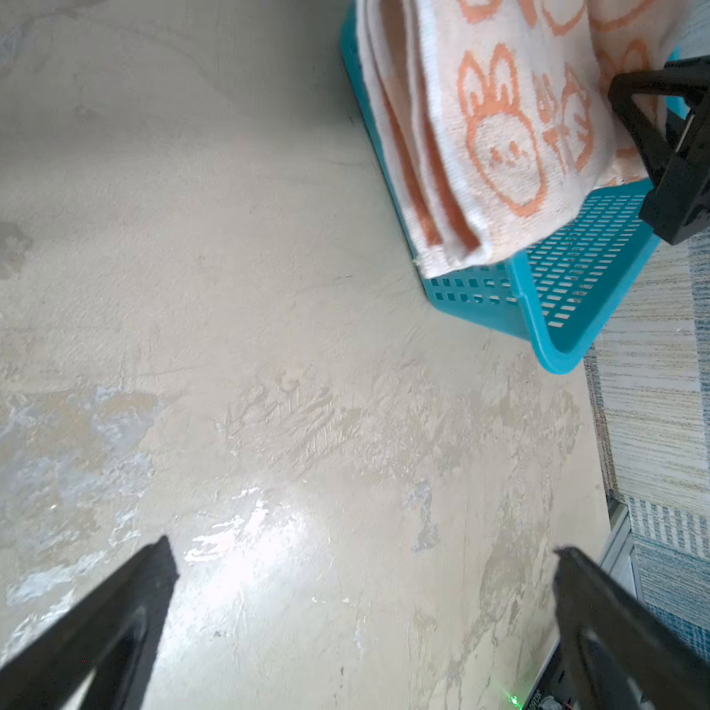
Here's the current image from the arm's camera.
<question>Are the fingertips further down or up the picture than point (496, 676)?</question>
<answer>The fingertips are further up in the picture.</answer>
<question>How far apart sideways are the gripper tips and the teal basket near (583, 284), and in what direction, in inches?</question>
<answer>From here, 6.7 in to the right.</answer>
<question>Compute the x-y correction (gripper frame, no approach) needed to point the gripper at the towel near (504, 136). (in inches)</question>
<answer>Move the gripper 2.9 in to the right and 3.3 in up.</answer>
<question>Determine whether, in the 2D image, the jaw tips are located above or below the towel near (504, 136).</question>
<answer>In the 2D image, the jaw tips are below the towel near (504, 136).</answer>
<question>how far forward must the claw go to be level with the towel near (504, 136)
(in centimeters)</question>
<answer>15.5 cm along the approach axis.</answer>
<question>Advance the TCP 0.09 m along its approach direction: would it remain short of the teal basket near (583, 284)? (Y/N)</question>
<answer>Y.</answer>
